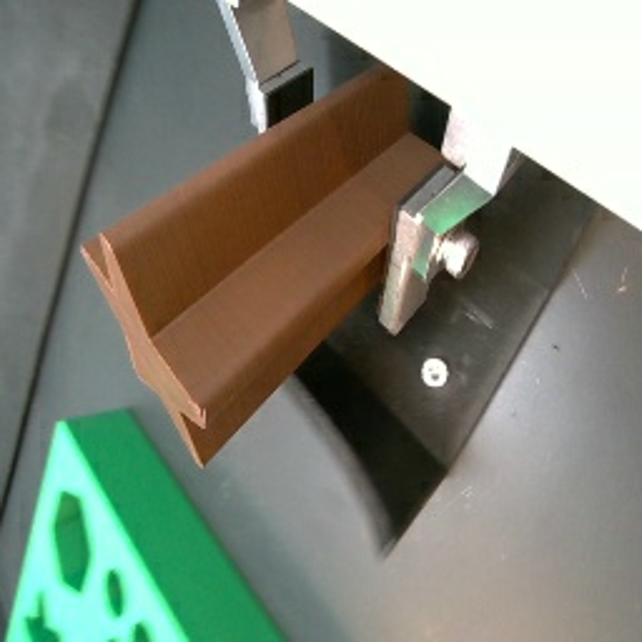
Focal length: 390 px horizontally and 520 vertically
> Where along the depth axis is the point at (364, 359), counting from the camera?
Depth: 7.7 inches.
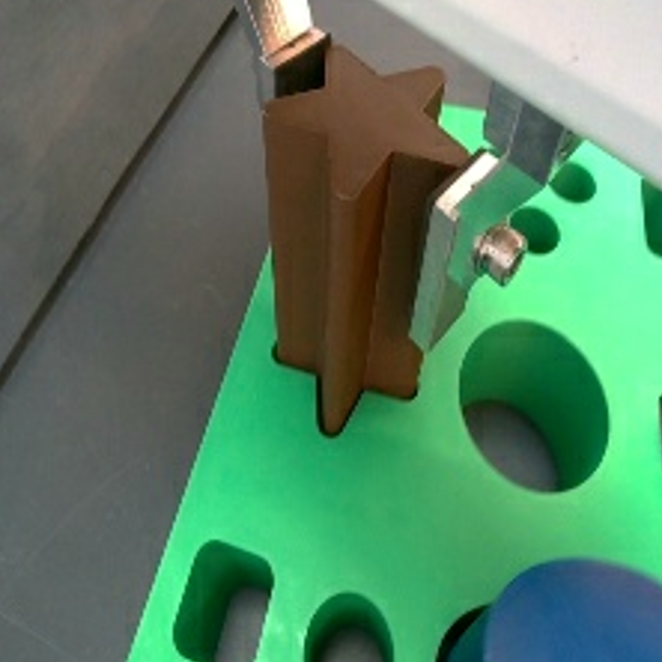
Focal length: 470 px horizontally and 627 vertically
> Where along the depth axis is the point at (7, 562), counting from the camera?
Depth: 7.9 inches.
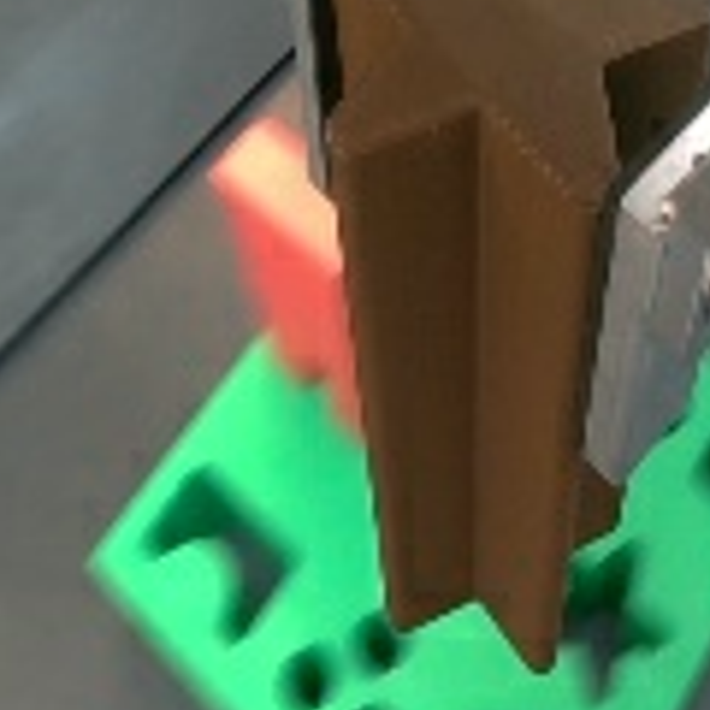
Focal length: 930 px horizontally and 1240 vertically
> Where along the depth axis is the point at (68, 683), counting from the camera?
Depth: 17.5 inches.
